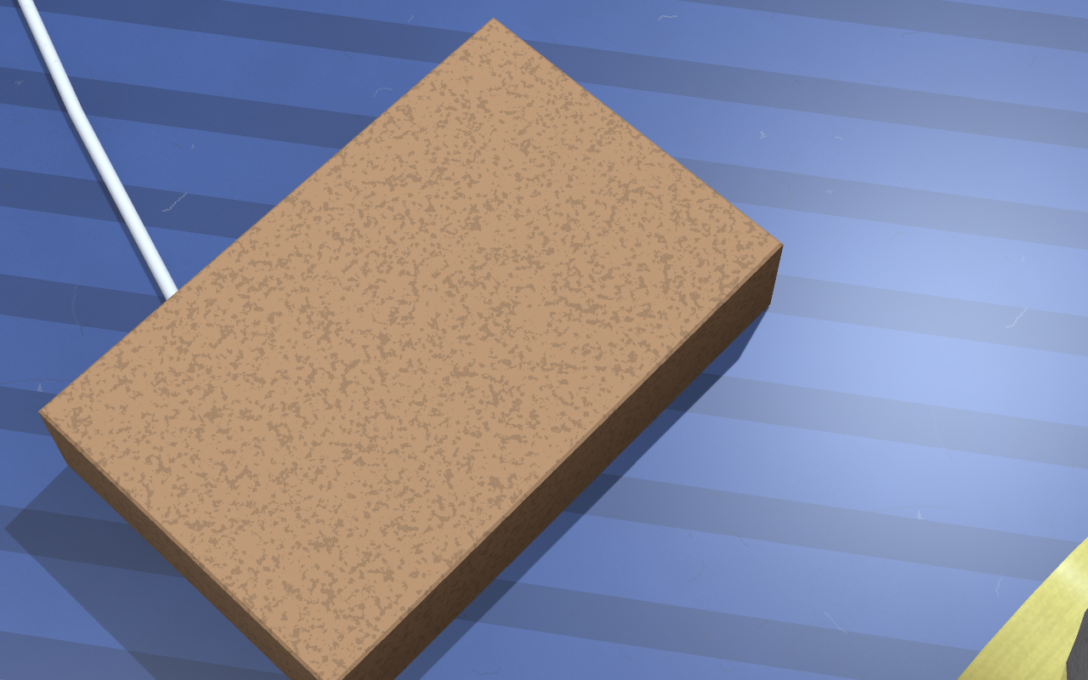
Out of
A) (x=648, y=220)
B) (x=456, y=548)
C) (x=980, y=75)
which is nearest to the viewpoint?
(x=456, y=548)

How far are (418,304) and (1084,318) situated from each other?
18.1cm

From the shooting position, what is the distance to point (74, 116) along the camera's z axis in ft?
1.840

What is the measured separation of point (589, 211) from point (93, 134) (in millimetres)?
148

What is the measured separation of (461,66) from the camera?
0.531 meters

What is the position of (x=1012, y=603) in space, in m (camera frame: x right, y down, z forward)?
(0.118, 0.066, 0.501)

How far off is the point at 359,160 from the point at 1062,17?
0.214 meters

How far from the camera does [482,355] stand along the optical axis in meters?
0.493

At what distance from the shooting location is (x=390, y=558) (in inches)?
18.49

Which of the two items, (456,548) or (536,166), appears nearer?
(456,548)

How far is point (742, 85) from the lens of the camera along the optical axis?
57.0cm

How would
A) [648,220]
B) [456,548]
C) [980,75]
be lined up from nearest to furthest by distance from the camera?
[456,548], [648,220], [980,75]

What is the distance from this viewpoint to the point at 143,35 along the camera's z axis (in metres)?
0.578

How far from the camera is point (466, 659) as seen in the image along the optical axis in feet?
1.623

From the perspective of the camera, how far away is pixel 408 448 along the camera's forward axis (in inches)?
18.98

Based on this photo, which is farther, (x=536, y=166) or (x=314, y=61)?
(x=314, y=61)

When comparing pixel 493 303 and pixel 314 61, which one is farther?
pixel 314 61

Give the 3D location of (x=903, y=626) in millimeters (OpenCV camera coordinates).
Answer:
(90, 72, 498)

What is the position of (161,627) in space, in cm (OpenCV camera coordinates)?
(-9.6, 7.2, 49.8)

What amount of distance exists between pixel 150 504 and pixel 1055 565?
0.743 feet

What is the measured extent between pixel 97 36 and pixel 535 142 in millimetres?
144

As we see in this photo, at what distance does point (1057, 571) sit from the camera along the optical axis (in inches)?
13.67

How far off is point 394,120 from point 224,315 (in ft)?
0.231
